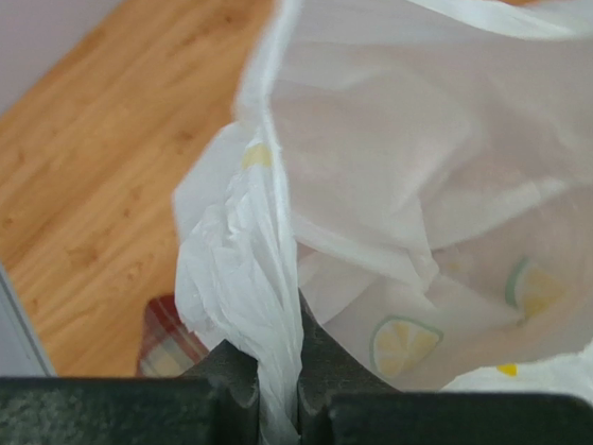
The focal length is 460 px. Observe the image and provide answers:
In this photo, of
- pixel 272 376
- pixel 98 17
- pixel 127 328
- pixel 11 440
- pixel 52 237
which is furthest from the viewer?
pixel 98 17

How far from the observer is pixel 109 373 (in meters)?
0.49

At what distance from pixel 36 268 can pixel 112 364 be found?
168 mm

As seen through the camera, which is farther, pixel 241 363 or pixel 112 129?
pixel 112 129

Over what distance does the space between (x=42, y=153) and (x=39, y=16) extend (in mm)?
172

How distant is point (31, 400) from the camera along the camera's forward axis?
0.103 feet

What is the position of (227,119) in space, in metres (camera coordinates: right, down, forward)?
(-0.081, -0.120, 0.538)

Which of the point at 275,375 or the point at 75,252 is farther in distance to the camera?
the point at 75,252

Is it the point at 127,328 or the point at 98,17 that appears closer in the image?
the point at 127,328

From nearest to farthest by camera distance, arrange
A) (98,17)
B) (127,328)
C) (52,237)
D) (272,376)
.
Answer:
(272,376)
(127,328)
(52,237)
(98,17)

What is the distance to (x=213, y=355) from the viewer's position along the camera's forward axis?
0.287 ft

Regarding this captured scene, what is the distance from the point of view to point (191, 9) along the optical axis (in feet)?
1.95

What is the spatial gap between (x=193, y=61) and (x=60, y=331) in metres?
0.36

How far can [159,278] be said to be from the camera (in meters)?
0.51

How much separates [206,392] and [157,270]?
50.3 cm

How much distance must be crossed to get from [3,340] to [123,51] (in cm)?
40.2

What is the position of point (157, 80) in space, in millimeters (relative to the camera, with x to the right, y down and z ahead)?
(-176, -179, 580)

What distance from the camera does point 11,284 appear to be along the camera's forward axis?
56.4 centimetres

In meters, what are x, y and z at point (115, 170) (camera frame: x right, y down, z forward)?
(-0.225, -0.064, 0.562)

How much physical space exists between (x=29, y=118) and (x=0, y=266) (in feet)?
0.67

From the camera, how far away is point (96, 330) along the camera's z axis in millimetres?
512

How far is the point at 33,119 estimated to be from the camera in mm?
621

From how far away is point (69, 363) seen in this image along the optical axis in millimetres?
511
